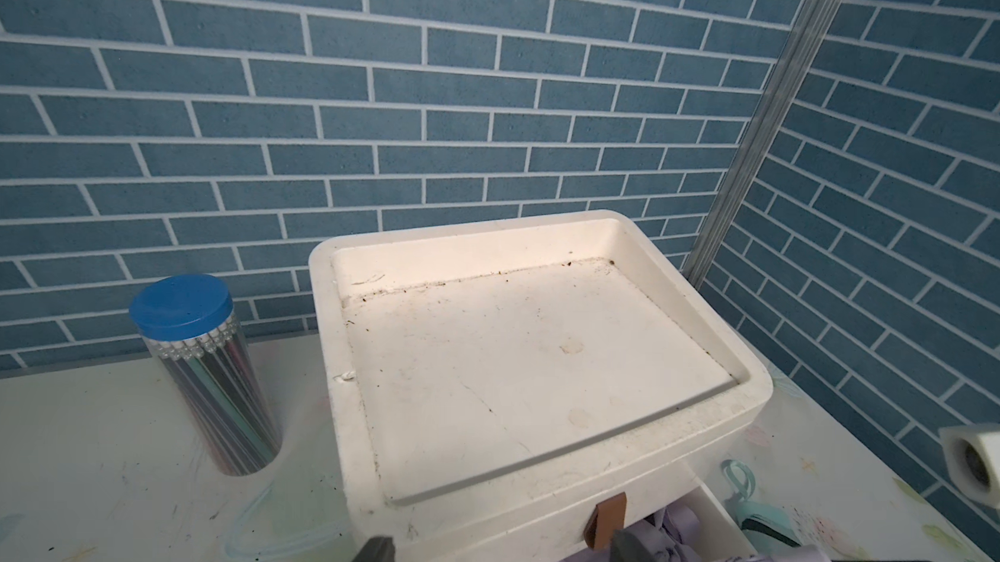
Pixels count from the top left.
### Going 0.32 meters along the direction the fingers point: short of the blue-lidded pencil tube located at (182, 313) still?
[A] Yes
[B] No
[B]

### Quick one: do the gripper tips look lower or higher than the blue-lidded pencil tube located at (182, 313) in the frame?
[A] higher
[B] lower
[B]

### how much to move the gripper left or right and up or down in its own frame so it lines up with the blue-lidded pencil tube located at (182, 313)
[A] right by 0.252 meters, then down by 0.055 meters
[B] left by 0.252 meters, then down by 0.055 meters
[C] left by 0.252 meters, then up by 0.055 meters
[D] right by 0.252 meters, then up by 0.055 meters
[B]

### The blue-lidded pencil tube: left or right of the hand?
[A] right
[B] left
[B]

